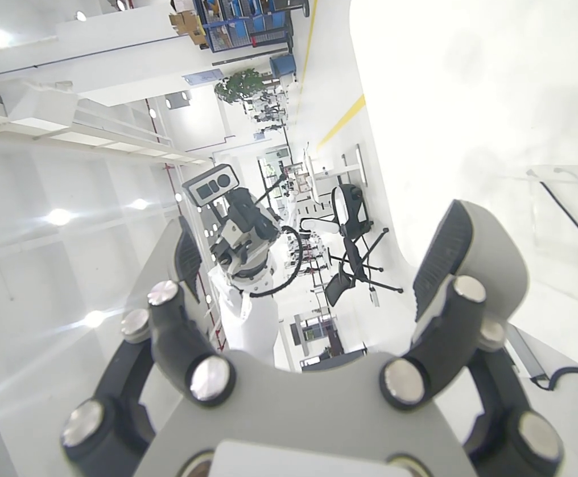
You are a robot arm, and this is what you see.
What's the distance to the spot at (58, 346) from the camera position? Round it. Spell it out. four hundred twenty-eight centimetres
Measure how much further back the spot at (9, 130) is relative to the spot at (174, 359). Round it. Spell it out. three hundred eighty-seven centimetres
Farther one, the spot at (210, 127) or the spot at (99, 298)? the spot at (210, 127)
Is the spot at (573, 50) further away from the camera than the spot at (475, 218)? yes
